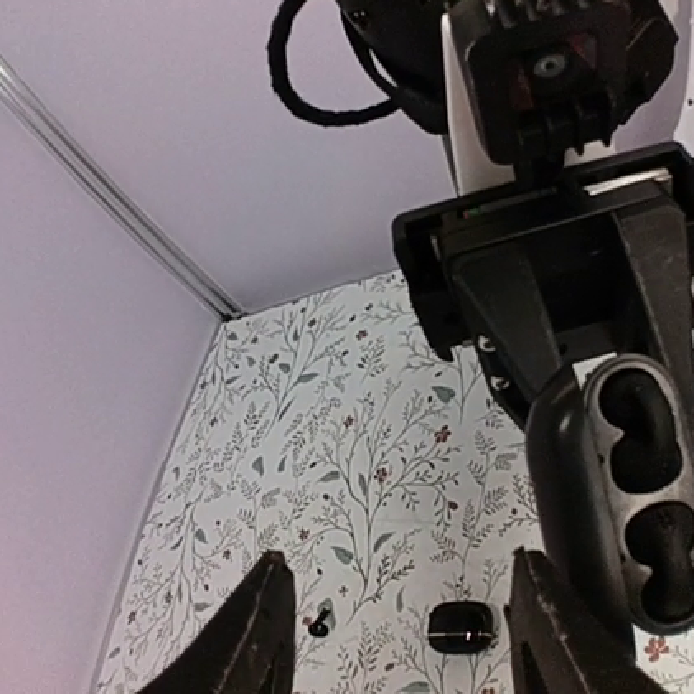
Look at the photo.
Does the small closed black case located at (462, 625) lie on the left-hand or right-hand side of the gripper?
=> right
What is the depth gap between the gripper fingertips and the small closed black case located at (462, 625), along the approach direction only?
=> 170 millimetres
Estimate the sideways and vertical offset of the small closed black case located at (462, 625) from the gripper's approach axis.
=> right 46 millimetres, then down 309 millimetres
